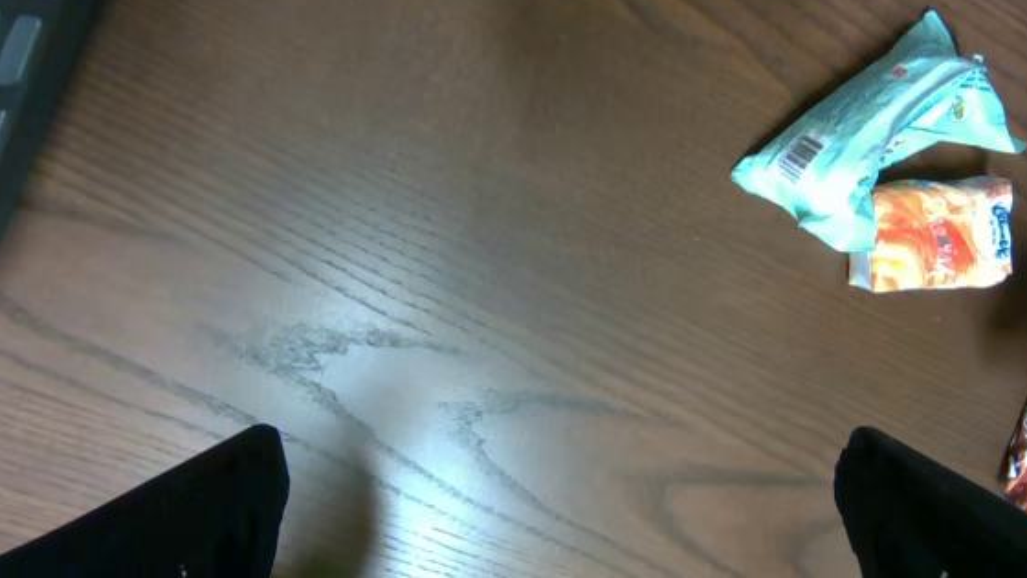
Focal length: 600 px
Would you need to subtract from the orange packet at pixel column 945, row 221's x-coordinate to reach the centre's x?
Yes
A graduated filter darkens the photo progressively toward its top edge. Which of the green packet at pixel column 919, row 101 or the orange packet at pixel column 945, row 221 gets darkened more?
The green packet
If the arm reached for the image centre instead of the orange packet at pixel column 945, row 221, which way would it be off from the orange packet at pixel column 945, row 221, right or left?
Left
